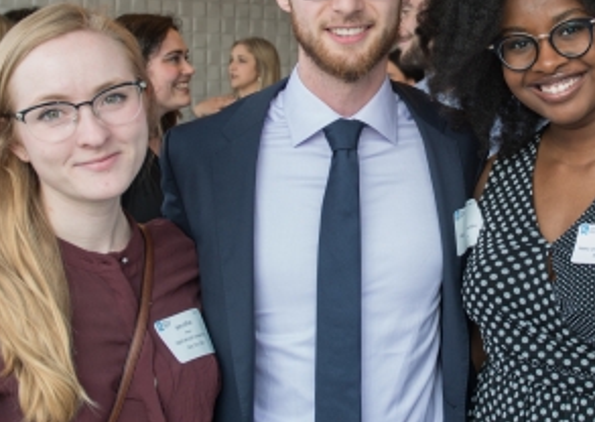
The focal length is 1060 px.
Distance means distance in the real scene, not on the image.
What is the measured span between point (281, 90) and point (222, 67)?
518 cm

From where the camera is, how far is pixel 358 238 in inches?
69.6

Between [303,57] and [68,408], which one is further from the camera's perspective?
[303,57]

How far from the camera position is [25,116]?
159 centimetres

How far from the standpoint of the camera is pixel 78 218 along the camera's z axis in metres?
1.64

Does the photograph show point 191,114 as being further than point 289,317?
Yes

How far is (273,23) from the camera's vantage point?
730 centimetres

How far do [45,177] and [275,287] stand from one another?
1.43 ft

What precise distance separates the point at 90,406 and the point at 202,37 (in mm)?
5667

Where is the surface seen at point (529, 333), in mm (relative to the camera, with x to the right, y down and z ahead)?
(375, 199, 1700)

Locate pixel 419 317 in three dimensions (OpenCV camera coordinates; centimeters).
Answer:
(21, 19, 185)

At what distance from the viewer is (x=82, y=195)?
158cm

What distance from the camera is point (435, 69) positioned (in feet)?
6.50

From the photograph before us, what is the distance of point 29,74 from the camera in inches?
62.8

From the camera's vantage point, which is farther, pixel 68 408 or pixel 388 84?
pixel 388 84

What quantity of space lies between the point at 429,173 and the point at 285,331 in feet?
1.29

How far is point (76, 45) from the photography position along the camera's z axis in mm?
1606

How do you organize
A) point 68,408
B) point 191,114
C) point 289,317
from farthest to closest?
point 191,114 > point 289,317 > point 68,408

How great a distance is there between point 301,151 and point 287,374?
1.29 feet

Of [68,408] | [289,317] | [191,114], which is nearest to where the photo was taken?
[68,408]

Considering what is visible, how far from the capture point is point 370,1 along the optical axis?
5.95ft

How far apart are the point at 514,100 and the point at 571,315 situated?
1.58ft

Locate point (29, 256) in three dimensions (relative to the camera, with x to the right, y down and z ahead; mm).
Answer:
(-384, 65, 1546)
